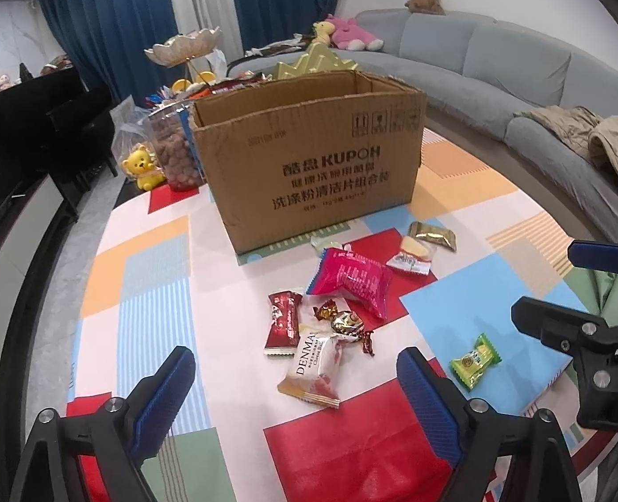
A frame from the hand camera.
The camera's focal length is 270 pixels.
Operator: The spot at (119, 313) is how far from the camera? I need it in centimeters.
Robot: 25.8 cm.
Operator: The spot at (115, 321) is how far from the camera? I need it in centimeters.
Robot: 25.0 cm.
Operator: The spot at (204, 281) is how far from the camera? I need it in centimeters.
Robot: 27.9 cm.
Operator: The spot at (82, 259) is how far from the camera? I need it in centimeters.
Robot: 98.9 cm.
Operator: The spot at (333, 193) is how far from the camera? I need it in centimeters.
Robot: 28.3 cm.
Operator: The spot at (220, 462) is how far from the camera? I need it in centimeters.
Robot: 15.1 cm.
